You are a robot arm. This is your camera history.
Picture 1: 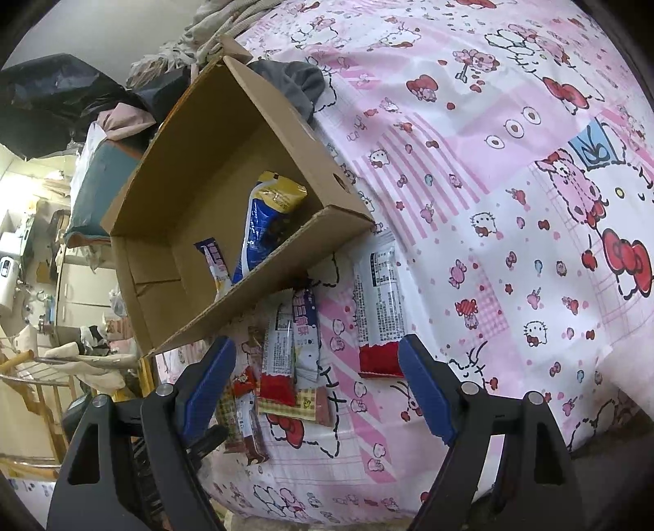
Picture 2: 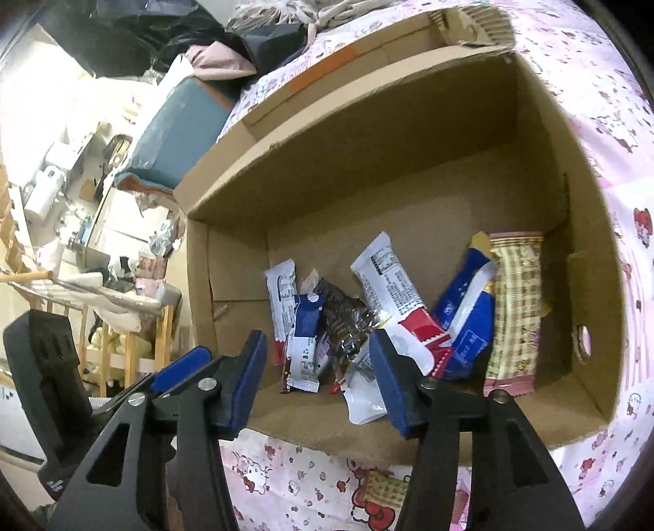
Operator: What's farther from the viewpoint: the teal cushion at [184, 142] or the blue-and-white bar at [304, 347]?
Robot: It's the teal cushion.
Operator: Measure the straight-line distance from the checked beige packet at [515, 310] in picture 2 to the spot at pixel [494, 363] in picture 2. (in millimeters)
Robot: Just about 32 millimetres.
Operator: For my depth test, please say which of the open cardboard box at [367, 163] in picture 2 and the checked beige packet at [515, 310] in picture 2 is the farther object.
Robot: It's the open cardboard box.
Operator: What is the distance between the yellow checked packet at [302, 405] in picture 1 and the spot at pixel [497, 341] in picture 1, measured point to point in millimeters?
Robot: Somewhere around 164 millimetres.
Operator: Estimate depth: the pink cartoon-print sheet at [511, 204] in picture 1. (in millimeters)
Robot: Approximately 126 millimetres.
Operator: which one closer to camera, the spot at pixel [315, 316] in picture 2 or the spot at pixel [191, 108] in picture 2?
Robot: The spot at pixel [315, 316] in picture 2 is nearer.
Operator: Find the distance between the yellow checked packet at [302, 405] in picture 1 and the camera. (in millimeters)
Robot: I'd say 198 millimetres.
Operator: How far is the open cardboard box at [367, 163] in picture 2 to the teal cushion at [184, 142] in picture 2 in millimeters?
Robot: Around 549 millimetres, point to point.
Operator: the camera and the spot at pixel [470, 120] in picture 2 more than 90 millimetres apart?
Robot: Yes
